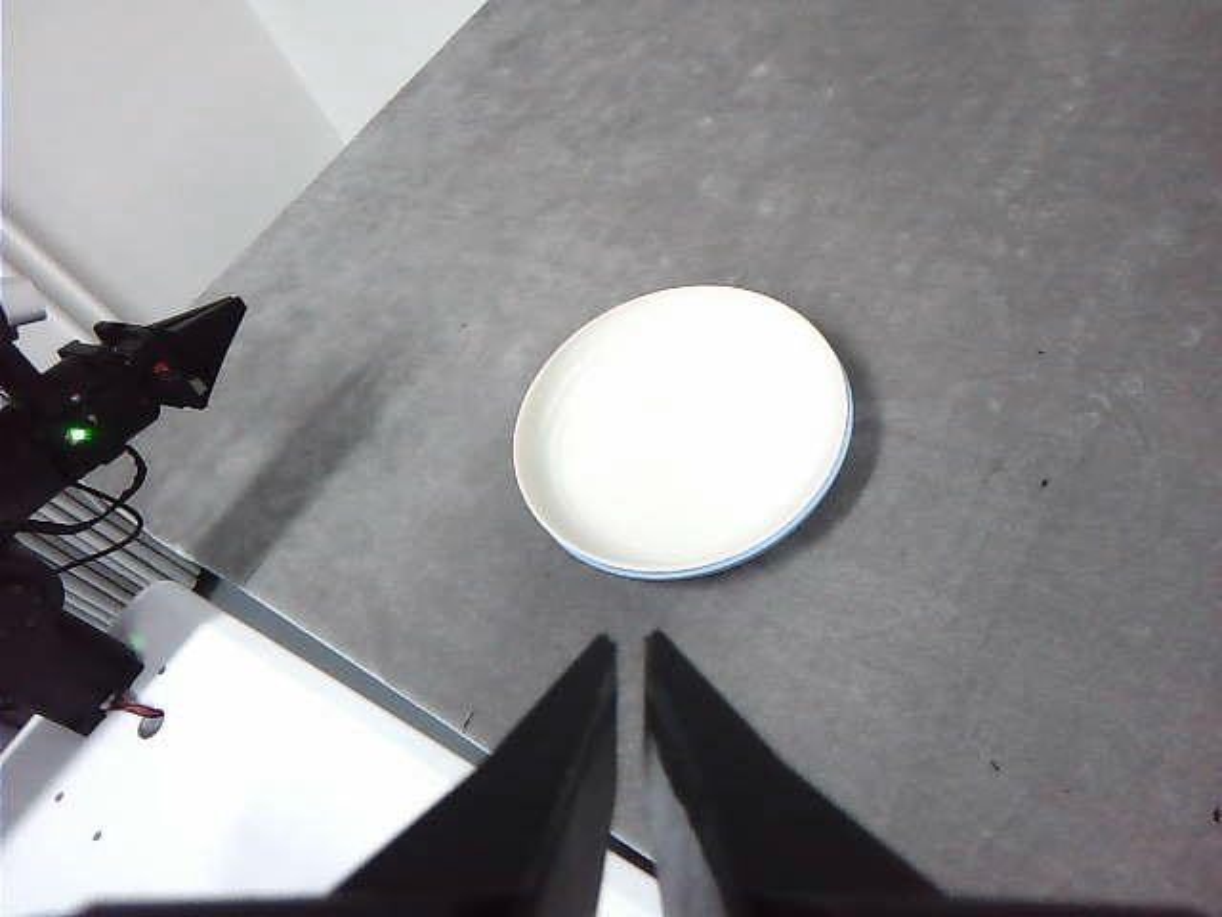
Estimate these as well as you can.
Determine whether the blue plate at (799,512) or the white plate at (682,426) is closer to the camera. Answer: The blue plate
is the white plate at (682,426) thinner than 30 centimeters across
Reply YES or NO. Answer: YES
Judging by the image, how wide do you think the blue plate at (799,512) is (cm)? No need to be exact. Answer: Around 20 centimeters
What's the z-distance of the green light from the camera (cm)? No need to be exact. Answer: Around 49 centimeters
